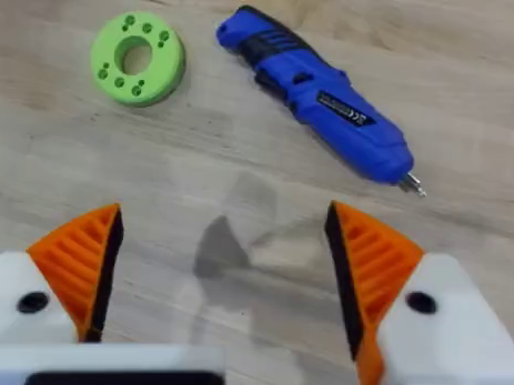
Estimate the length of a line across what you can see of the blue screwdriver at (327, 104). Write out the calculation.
Real span ≈ 4.9 cm
Edges: (310, 124), (349, 80)
Apparent span = √((349 - 310)² + (124 - 80)²) = 59 px
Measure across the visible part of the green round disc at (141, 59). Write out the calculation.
Real span ≈ 9.0 cm
Edges: (91, 59), (183, 59)
Apparent span = 183 - 91 = 92 px
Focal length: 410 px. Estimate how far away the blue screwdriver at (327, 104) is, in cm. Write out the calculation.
Distance from the camera = focal length · real span / apparent span = 410 · 4.9 / 59 = 34.1 cm
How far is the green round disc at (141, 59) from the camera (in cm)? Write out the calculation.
Distance from the camera = focal length · real span / apparent span = 410 · 9.0 / 92 = 40.1 cm
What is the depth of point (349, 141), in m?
0.328
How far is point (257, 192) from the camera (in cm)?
37.6
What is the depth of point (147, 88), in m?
0.379
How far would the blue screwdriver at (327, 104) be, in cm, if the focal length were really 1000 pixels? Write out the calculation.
Distance from the camera = focal length · real span / apparent span = 1000 · 4.9 / 59 = 83.1 cm
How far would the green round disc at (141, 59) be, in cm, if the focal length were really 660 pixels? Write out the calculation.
Distance from the camera = focal length · real span / apparent span = 660 · 9.0 / 92 = 64.6 cm
